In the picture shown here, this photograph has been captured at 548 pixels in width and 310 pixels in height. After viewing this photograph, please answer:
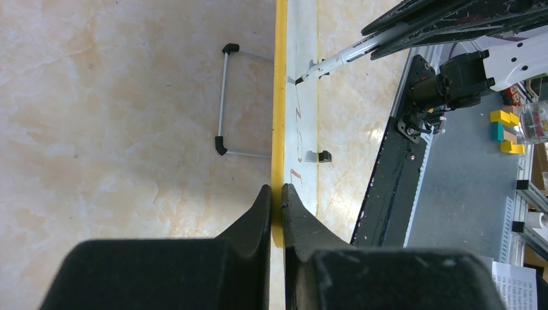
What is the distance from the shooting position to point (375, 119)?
1.741ft

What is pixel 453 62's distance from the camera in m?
0.476

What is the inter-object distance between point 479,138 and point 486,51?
350 mm

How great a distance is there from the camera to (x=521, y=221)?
735mm

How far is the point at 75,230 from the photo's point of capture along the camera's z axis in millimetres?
285

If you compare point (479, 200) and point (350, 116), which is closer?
point (350, 116)

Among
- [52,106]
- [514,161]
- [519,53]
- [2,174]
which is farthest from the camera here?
[514,161]

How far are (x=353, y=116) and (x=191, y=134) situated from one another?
0.948 ft

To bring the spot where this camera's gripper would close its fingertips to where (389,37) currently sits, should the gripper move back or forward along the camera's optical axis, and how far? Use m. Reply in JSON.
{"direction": "forward", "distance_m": 0.029}

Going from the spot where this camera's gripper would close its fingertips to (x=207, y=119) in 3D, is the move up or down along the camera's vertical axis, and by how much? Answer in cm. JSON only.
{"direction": "up", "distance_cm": 6.6}

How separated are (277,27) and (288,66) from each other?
2.2 centimetres

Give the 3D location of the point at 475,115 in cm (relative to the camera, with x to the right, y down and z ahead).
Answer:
(51.1, -10.3, 71.5)

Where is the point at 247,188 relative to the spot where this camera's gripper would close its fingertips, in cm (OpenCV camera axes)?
(-4.3, 2.7, 23.5)

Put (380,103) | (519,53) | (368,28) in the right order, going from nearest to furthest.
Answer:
(368,28) → (519,53) → (380,103)

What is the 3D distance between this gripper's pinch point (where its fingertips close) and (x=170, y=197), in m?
0.228

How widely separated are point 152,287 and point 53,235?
1.078 ft

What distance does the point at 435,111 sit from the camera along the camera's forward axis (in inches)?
24.11

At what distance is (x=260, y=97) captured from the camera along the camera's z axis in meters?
0.411

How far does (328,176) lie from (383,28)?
0.998 ft

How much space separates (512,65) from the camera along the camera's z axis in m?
0.416

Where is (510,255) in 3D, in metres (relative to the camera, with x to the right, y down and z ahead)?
(0.602, 0.261, 0.717)

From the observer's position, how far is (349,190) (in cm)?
47.7

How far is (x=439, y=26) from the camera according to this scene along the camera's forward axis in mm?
164

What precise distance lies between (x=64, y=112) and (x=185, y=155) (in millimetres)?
132

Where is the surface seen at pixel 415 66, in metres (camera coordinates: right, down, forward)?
(0.297, -0.192, 0.602)

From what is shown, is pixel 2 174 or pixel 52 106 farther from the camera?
pixel 52 106

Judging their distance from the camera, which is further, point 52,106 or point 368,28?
point 52,106
